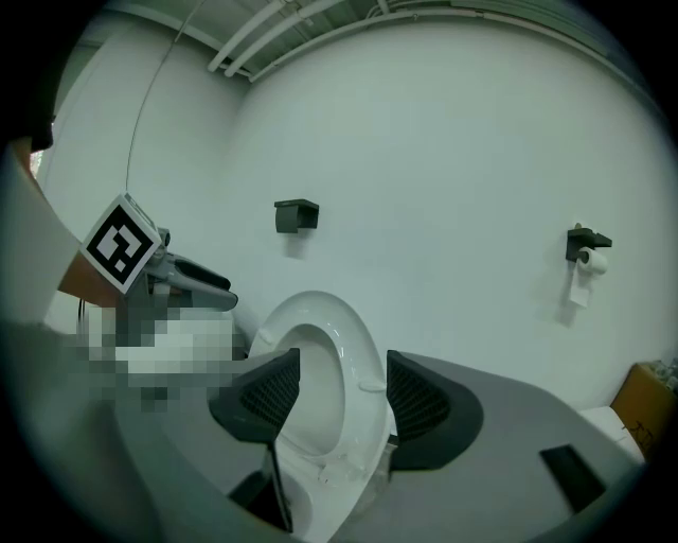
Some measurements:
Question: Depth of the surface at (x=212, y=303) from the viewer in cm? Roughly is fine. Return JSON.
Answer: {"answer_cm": 15}

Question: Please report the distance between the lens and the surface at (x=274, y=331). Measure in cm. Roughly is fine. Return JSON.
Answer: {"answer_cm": 34}

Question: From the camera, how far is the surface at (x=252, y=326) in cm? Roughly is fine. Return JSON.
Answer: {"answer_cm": 96}

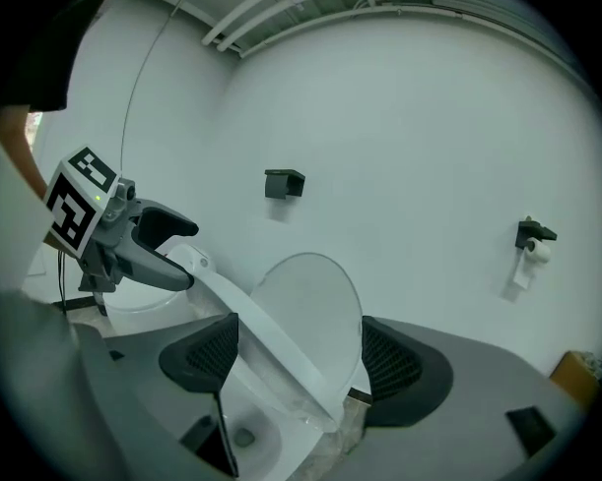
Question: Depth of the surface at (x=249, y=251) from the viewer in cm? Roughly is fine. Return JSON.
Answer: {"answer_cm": 91}

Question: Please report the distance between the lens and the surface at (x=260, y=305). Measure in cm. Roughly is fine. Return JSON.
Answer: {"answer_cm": 41}

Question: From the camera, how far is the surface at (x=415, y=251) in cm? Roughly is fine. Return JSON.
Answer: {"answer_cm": 48}

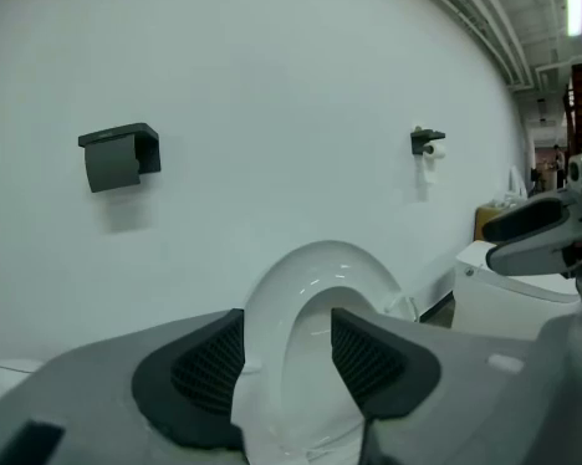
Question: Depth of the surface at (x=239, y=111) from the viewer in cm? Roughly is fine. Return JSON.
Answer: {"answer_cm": 46}

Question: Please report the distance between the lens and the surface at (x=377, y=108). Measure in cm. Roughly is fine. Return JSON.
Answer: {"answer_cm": 62}

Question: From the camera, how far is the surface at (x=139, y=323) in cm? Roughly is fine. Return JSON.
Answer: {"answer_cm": 47}

